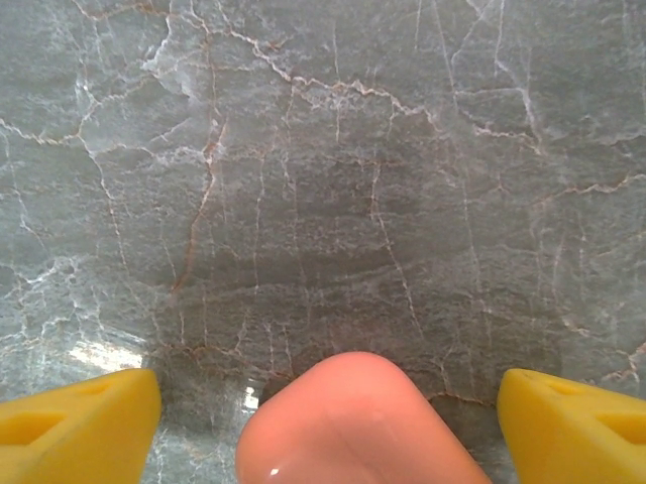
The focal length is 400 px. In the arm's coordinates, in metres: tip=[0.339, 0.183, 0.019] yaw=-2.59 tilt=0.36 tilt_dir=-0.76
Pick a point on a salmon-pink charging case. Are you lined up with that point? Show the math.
Salmon-pink charging case: pixel (353, 422)
Going straight down, the gripper lands at: (328, 386)
Offset right in the picture ≈ 0.006 m
Offset up in the picture ≈ 0.001 m
Picture right, in the arm's axes = (cos(yaw), sin(yaw)) = (cos(-2.59), sin(-2.59)) = (-0.852, -0.524)
Picture up, in the arm's axes = (-sin(yaw), cos(yaw)) = (0.524, -0.852)
Move = offset right · picture right + offset up · picture up = 0.006 · (-0.852, -0.524) + 0.001 · (0.524, -0.852) = (-0.005, -0.004) m
New position = tip + move = (0.339, 0.183) + (-0.005, -0.004) = (0.334, 0.179) m
Distance to move = √((-0.005)² + (-0.004)²) = 0.006 m
Lined up (within 0.02 m)? 0.006 < 0.02, so yes
